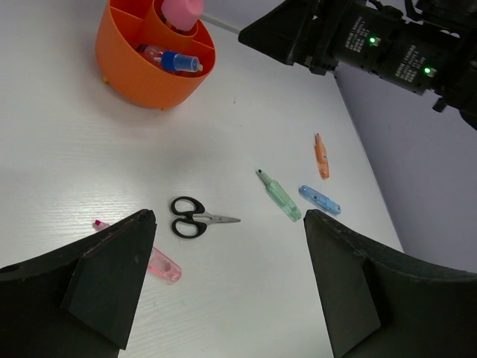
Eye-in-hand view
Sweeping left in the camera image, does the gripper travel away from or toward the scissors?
toward
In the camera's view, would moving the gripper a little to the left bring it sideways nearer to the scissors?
yes
